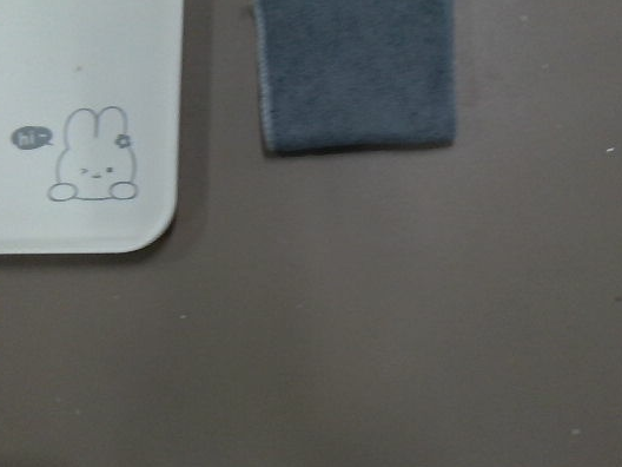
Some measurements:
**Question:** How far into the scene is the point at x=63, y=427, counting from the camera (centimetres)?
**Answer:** Somewhere near 34.7 centimetres.

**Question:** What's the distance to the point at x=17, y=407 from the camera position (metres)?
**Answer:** Approximately 0.351 metres.

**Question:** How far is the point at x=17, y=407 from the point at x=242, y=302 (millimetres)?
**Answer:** My estimate is 160 millimetres.

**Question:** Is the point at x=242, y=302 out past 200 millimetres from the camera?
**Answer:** Yep.

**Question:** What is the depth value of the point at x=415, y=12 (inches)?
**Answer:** I'd say 13.8 inches.

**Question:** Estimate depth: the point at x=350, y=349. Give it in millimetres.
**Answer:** Maybe 337 millimetres.

